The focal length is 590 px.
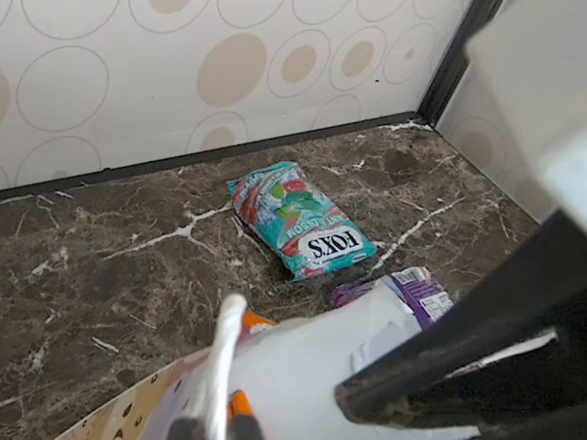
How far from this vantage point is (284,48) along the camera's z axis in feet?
2.50

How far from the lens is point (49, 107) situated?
605 mm

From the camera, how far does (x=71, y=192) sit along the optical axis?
2.089 feet

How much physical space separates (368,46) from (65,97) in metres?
0.46

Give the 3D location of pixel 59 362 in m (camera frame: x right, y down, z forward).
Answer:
(-0.205, 0.113, 0.510)

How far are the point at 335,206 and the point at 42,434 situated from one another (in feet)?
1.30

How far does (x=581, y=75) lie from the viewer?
78 millimetres

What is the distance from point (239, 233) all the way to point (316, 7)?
0.963 ft

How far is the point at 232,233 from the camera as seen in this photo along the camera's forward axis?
678 millimetres

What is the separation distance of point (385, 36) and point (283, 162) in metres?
0.25

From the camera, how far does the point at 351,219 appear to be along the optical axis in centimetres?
72.8

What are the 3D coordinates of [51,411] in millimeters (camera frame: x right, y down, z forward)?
(-199, 143, 481)

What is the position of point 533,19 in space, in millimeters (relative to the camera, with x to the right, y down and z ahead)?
(35, -29, 90)

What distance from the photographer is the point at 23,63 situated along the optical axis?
0.55 metres

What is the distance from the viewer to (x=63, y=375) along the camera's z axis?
50.4 cm

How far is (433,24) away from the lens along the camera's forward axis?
36.20 inches

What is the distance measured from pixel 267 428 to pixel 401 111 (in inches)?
34.99
